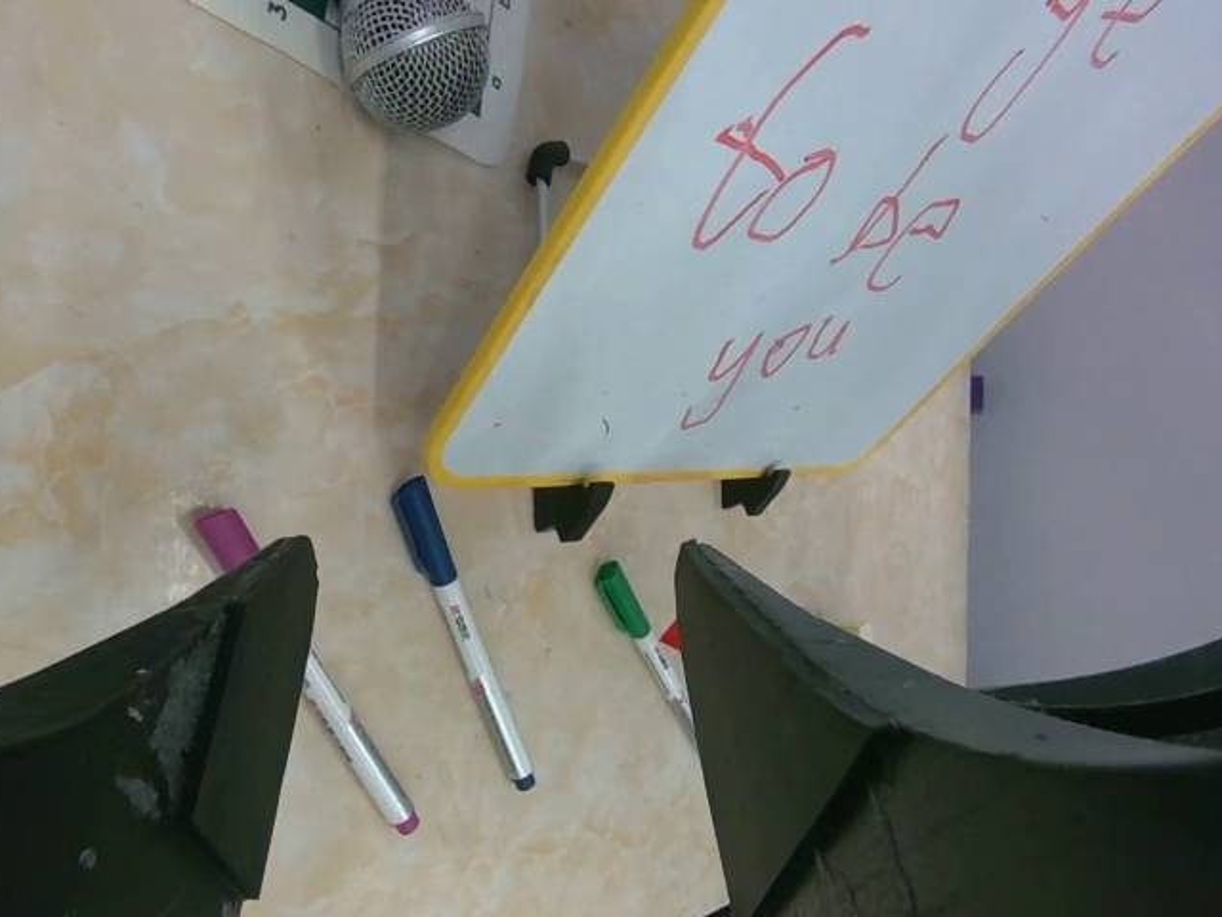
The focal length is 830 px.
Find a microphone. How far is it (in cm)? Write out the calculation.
Location: (411, 39)
Endpoints: (342, 66), (487, 66)
Span in the image = 487 − 342 = 145 px
True span ≈ 4.9 cm
Depth = focal length × true span / span in the image = 830 × 4.9 / 145 = 28.0 cm
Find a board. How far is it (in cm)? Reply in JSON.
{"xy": [871, 157], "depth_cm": 27.5}
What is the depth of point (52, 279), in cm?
23.0
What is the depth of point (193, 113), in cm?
25.7
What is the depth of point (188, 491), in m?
0.255
